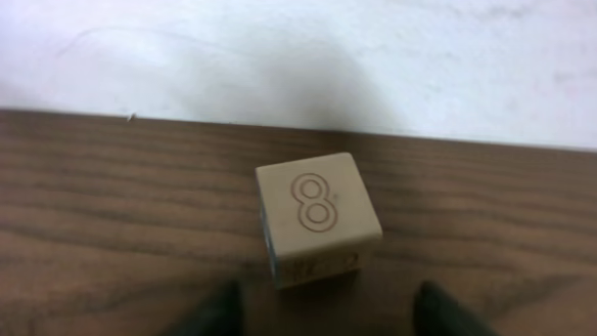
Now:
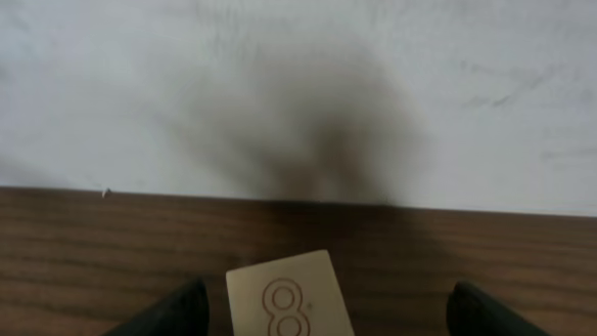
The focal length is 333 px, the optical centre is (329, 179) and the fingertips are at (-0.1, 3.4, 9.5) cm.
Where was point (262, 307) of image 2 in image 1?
[291, 196]
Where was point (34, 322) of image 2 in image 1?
[75, 223]
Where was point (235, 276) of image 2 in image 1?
[265, 170]
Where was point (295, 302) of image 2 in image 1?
[322, 193]
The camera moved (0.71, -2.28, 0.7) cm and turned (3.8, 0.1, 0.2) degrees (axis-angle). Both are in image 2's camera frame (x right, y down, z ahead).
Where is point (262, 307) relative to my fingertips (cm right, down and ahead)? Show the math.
In image 1: (291, 196)
Lens distortion: small
With the camera's turn undone = (291, 196) rotated by (-3.8, -0.1, -0.2) degrees = (290, 218)
Disparity in y = 218 - 307 = -89 px
Pixels from centre = 218 - 179 = 39 px
Depth = (focal length · move down - pixels from centre · move ahead) / disparity = (333 · (-2.28) - 39 · 0.7) / (-89) = (-759.24 - 27.3) / (-89) = -786.54 / (-89) = 8.8 cm
Right of the camera = (x - centre x) · depth / focal length = (262 - 329) · 8.8 / 333 = -1.8 cm
Down from the camera = (y - centre y) · depth / focal length = (307 - 179) · 8.8 / 333 = 3.4 cm
From the fingertips = (right, down, depth) - fingertips = (-1.8, 3.4, 8.8) - (-0.1, 3.4, 9.5) = (-1.7, 0.0, -0.7) cm
If I closed now, would that point be between the fingertips? yes
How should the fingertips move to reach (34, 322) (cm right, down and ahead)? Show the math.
In image 1: (75, 223)
Lens distortion: small
With the camera's turn undone = (75, 223) rotated by (-3.8, -0.1, -0.2) degrees = (71, 247)
Disparity in y = 247 - 322 = -75 px
Pixels from centre = 247 - 179 = 68 px
Depth = (focal length · move down - pixels from centre · move ahead) / disparity = (333 · (-2.28) - 68 · 0.7) / (-75) = (-759.24 - 47.6) / (-75) = -806.84 / (-75) = 10.8 cm
Right of the camera = (x - centre x) · depth / focal length = (34 - 329) · 10.8 / 333 = -9.6 cm
Down from the camera = (y - centre y) · depth / focal length = (322 - 179) · 10.8 / 333 = 4.6 cm
From the fingertips = (right, down, depth) - fingertips = (-9.6, 4.6, 10.8) - (-0.1, 3.4, 9.5) = (-9.5, 1.2, 1.3) cm
If I closed now, would that point be between the fingertips? no
